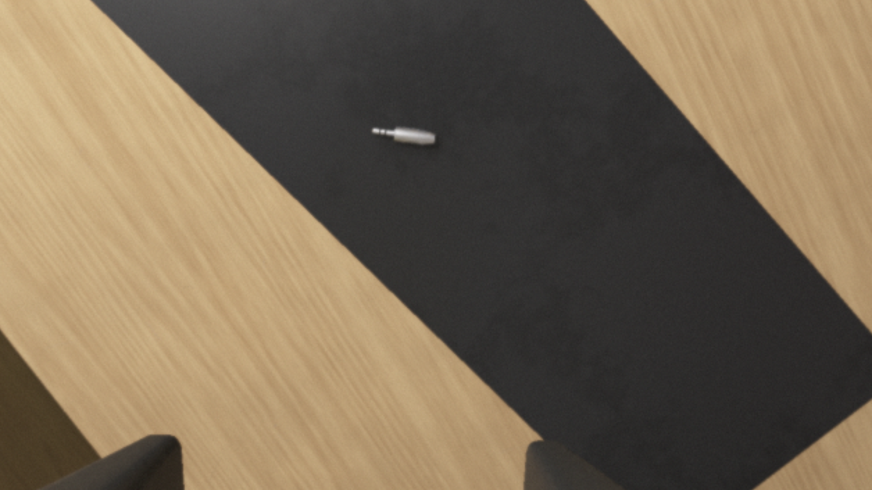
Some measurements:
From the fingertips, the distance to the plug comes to 11.6 inches.
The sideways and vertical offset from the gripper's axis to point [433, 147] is 0.8 inches to the right and 0.1 inches up.
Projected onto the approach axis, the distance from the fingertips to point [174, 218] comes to 11.9 inches.
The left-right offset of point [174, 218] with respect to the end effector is 5.8 inches to the left.
